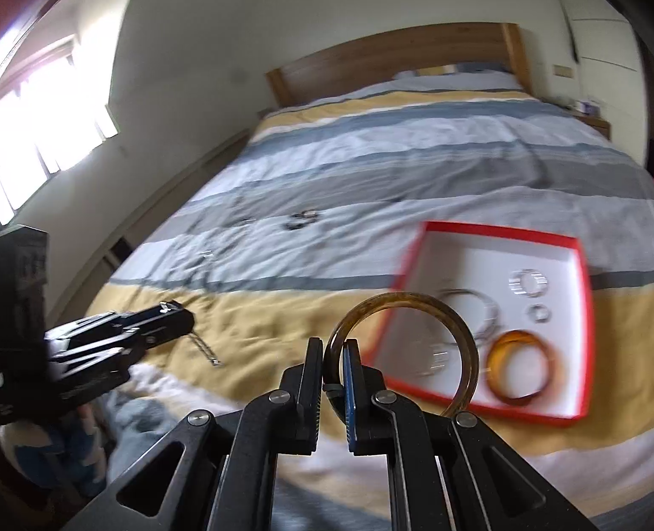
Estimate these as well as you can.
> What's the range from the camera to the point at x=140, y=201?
128.8 cm
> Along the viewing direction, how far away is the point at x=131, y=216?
124.0 cm
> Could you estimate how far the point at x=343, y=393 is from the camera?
9.9 cm
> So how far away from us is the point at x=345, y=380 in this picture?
9.2 cm
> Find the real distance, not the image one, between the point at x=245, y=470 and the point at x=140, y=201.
174.4 cm
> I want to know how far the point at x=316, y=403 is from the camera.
7.9 cm
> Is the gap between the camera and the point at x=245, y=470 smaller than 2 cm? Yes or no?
no
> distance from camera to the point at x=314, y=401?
7.9 cm
